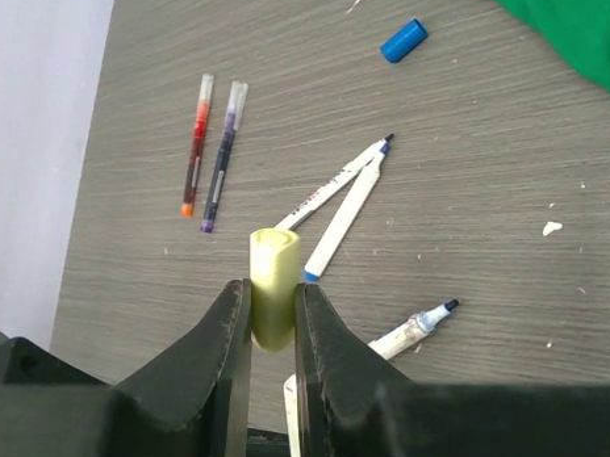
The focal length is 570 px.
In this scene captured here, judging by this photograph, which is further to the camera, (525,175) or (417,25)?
(417,25)

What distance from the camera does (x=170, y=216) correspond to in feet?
1.85

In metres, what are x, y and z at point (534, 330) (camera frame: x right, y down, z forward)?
(0.123, 0.055, 0.310)

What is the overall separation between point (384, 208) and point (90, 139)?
18.80 inches

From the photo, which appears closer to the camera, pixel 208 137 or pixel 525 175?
pixel 525 175

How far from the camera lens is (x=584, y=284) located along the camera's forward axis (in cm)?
29.8

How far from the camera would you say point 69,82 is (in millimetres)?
762

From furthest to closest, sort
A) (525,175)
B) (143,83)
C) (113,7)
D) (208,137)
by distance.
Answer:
(113,7) > (143,83) > (208,137) > (525,175)

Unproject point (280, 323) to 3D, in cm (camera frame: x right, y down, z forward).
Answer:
(-0.6, 2.4, 14.2)

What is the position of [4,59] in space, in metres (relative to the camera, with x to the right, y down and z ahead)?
(-0.379, -0.213, 0.699)

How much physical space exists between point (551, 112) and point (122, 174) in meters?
0.47

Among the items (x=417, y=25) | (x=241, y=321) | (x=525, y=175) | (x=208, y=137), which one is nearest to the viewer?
(x=241, y=321)

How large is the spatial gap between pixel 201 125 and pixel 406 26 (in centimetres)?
23.3

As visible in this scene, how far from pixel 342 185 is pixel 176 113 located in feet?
0.84

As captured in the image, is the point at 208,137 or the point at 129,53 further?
the point at 129,53

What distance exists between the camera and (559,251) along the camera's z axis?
0.31 m

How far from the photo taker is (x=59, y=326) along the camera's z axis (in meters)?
0.68

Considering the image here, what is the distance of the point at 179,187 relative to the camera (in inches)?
22.20

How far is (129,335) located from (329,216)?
274mm

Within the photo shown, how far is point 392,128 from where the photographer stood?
1.312 ft

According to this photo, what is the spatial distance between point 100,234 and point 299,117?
317 mm

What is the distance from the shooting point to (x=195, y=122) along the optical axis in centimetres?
56.6

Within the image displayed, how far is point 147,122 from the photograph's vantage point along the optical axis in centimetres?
62.8
